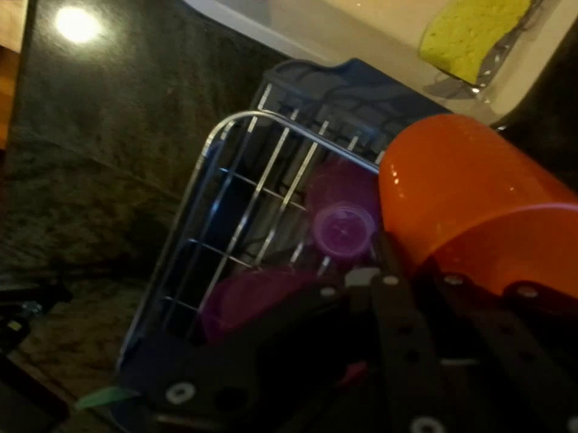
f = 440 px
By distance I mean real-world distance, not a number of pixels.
I'm wondering how far point column 8, row 256 is from point column 54, row 66.
Answer: 26 centimetres
Check whether the distance from the camera to point column 292, row 303 is below 5 centimetres. (Y/N)
Answer: N
How far away does point column 114, row 191 sit from the point where this was shot?
Answer: 53 centimetres
Find the depth of point column 8, row 256.
Answer: 59 centimetres
Is point column 347, row 103 nearer than 20 centimetres to the camera or not? (Y/N)
Answer: N
